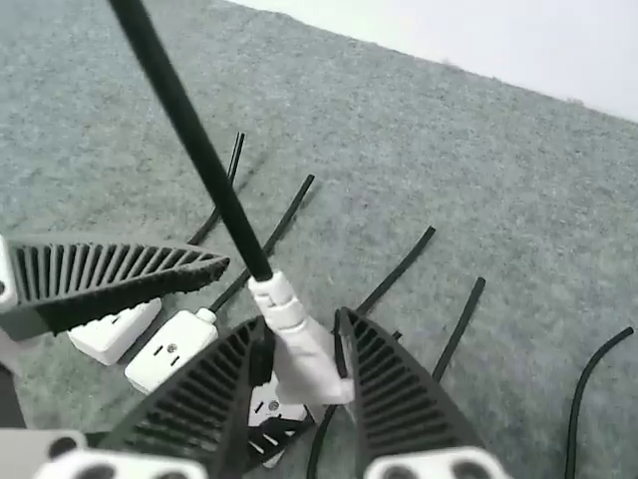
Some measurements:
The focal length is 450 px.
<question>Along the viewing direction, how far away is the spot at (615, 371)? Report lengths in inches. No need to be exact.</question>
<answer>approximately 11 inches</answer>
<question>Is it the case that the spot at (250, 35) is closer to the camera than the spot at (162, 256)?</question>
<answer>no</answer>
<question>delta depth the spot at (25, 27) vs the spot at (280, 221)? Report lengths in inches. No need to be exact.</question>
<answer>approximately 6 inches</answer>
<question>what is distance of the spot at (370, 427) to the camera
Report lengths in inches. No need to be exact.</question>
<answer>approximately 3 inches</answer>
